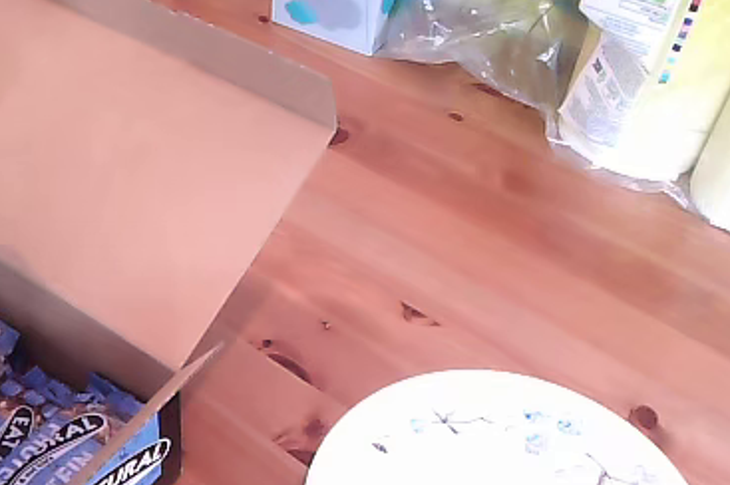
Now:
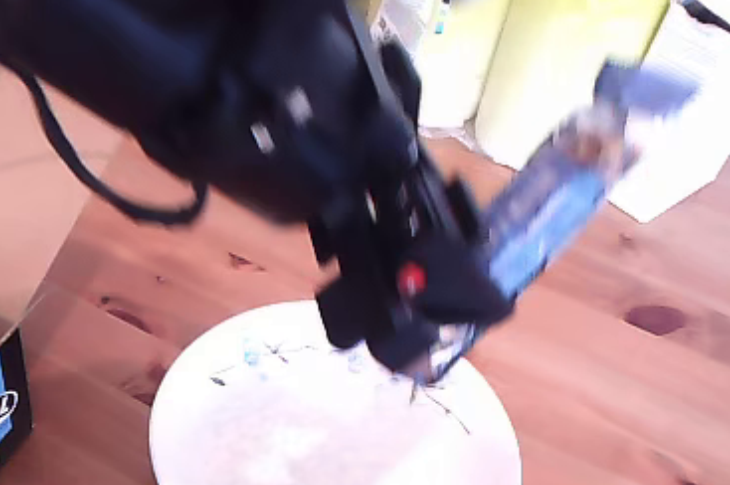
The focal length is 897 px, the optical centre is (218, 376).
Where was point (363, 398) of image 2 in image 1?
[540, 484]
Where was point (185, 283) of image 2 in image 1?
[353, 332]
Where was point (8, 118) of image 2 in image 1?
[193, 158]
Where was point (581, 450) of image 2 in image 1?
out of view
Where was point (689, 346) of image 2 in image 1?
out of view
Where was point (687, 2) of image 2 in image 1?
out of view
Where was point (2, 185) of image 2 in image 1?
[180, 229]
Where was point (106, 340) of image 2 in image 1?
[264, 387]
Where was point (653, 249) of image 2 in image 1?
out of view
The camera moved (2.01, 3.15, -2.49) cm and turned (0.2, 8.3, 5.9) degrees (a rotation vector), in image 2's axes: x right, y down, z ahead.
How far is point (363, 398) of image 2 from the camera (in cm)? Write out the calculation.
In image 1: (540, 484)
Lens distortion: small
Corrected for the turn = (540, 484) rotated by (-0.2, -8.3, -5.9) degrees = (409, 457)
Parallax in y = 457 - 398 = 59 px
Pixels from centre = 457 - 376 = 81 px
Depth = (focal length * move down - pixels from centre * move ahead) / parallax = (897 * 3.15 - 81 * (-2.49)) / 59 = (2825.55 - (-201.69)) / 59 = 3027.24 / 59 = 51.3 cm
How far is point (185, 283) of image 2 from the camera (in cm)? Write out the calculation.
In image 1: (353, 332)
Lens distortion: small
Corrected for the turn = (353, 332) rotated by (-0.2, -8.3, -5.9) degrees = (217, 329)
Parallax in y = 329 - 283 = 46 px
Pixels from centre = 329 - 376 = -47 px
Depth = (focal length * move down - pixels from centre * move ahead) / parallax = (897 * 3.15 - (-47) * (-2.49)) / 46 = (2825.55 - 117.03) / 46 = 2708.52 / 46 = 58.9 cm
